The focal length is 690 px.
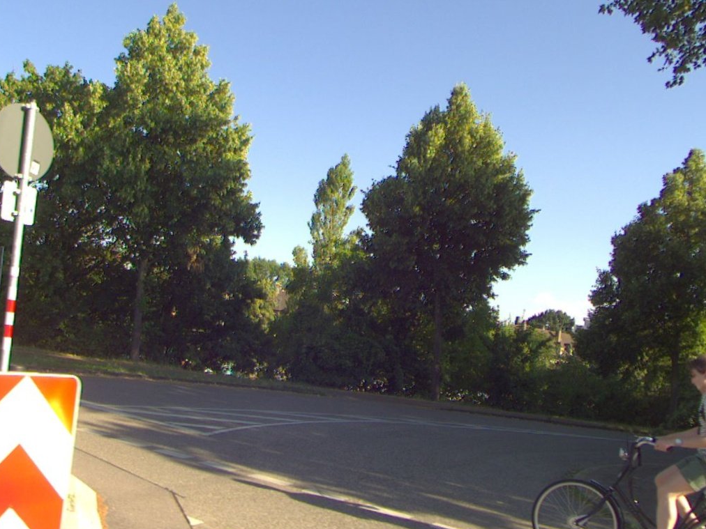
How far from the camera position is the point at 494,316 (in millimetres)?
33471

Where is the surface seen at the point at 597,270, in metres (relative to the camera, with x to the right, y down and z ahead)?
(11.65, 0.36, 34.87)

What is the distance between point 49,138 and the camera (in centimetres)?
566

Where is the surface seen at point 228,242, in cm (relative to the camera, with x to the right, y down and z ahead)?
(-574, -97, 3137)

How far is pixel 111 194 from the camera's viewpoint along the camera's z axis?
2125 cm

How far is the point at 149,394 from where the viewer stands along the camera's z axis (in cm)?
1492

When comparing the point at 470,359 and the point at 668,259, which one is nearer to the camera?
the point at 668,259

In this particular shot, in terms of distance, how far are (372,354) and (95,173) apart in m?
11.9

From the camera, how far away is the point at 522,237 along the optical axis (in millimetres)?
29710

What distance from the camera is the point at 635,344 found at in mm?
32425

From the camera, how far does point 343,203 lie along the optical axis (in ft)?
137

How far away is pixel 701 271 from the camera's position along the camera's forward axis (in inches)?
1191

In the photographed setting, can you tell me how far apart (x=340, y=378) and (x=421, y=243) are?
5847 mm

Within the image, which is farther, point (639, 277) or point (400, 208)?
point (639, 277)

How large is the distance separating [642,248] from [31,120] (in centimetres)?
3116

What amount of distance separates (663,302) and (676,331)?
6.05ft

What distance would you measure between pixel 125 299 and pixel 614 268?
21.8 meters

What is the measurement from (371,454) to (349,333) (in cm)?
1628

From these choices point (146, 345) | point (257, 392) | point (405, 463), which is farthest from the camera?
point (146, 345)

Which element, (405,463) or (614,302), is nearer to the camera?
(405,463)

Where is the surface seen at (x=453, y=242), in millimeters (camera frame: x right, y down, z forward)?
(3848, -789, 27692)

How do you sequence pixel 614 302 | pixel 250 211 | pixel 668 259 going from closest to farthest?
pixel 250 211, pixel 668 259, pixel 614 302

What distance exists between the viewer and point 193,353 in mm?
28037
